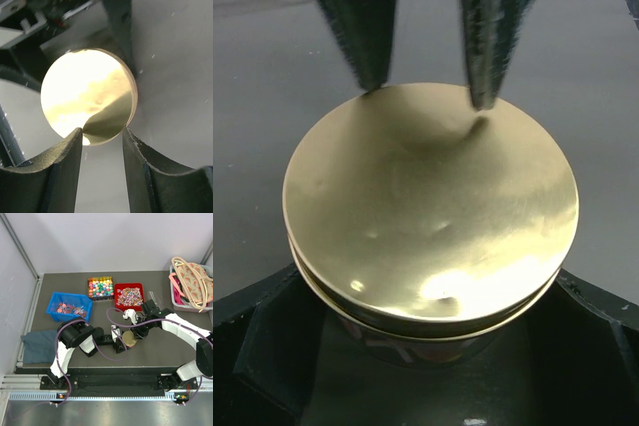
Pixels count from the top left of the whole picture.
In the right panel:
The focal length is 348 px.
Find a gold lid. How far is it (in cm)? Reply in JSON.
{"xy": [429, 204], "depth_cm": 8.9}
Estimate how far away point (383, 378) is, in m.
0.129
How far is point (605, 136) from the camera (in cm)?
20.1
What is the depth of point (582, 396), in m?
0.085
